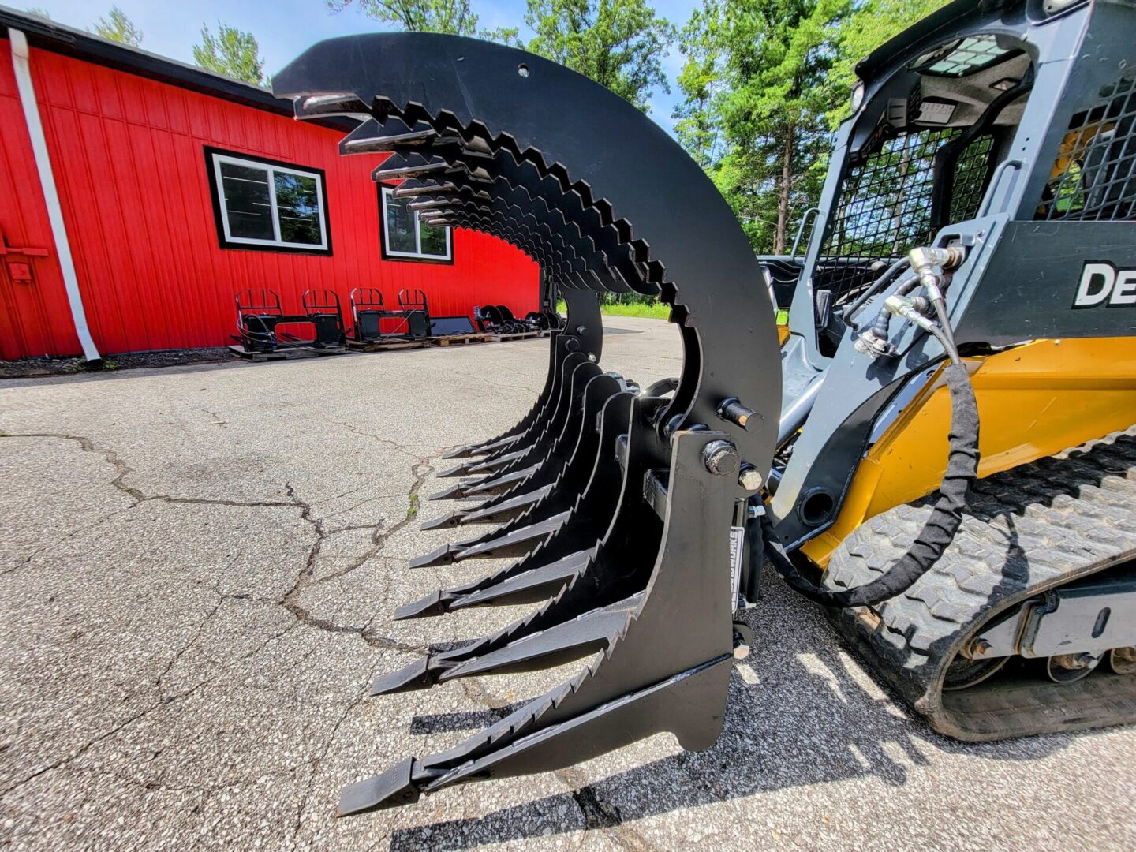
Quick one: depth of the hydraulic hose @ (931, 529)? A rough figure will do.
Answer:
I'd estimate 37 inches.
which is nearer, the serrated steel tooth @ (552, 643) or the loader cab @ (911, 166)
Answer:
Pretty sure it's the serrated steel tooth.
In the actual world, the loader cab @ (911, 166) is how far from the serrated steel tooth @ (552, 643)? A rough figure will do.
Answer:
Just about 72 inches.
